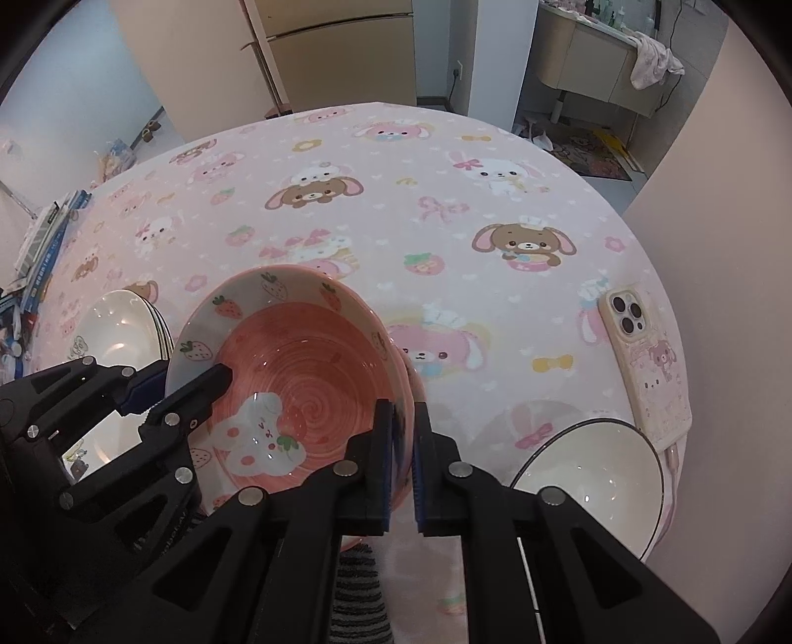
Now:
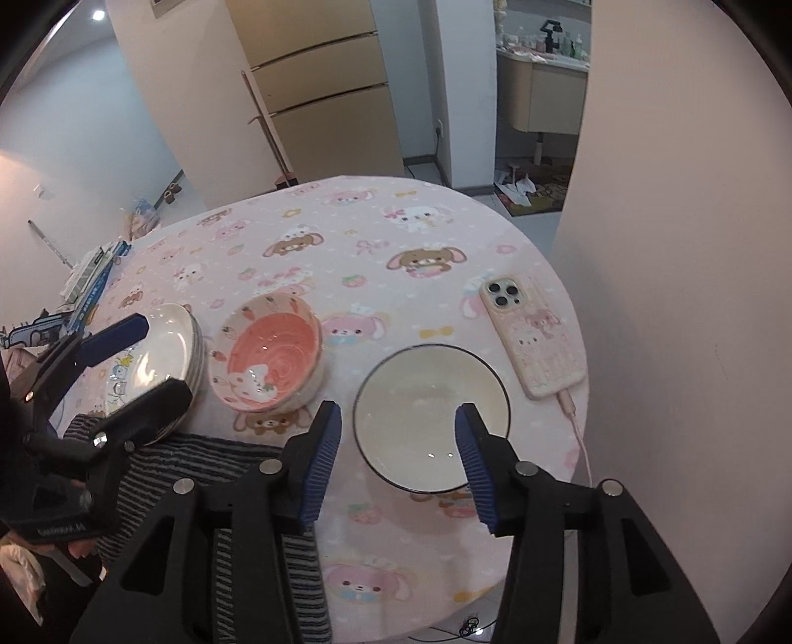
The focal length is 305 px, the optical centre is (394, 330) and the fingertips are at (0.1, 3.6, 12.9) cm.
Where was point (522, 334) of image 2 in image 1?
[647, 374]
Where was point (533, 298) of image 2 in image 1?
[654, 323]
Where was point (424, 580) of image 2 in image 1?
out of view
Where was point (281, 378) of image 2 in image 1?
[310, 428]
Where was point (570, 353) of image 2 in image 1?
[682, 398]
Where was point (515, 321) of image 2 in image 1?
[640, 355]
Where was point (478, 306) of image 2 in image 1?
[597, 326]
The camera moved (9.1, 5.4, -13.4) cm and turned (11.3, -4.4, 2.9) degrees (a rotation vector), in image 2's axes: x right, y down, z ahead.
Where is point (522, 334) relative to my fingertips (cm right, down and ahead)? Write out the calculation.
In image 1: (647, 374)
Lens distortion: too large to triangulate
Estimated depth ≈ 29.0 cm
Right of the camera ≈ 13.0 cm
Down from the camera ≈ 0.4 cm
Offset = (right, down, depth) - fingertips = (13.0, 0.4, 29.0) - (0.1, 3.6, 12.9) = (12.9, -3.2, 16.1) cm
Between the fingers? no
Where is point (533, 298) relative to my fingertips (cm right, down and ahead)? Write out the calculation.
In image 1: (654, 323)
Lens distortion: too large to triangulate
Estimated depth ≈ 31.0 cm
Right of the camera ≈ 15.4 cm
Down from the camera ≈ -3.6 cm
Offset = (right, down, depth) - fingertips = (15.4, -3.6, 31.0) - (0.1, 3.6, 12.9) = (15.3, -7.2, 18.1) cm
Between the fingers? no
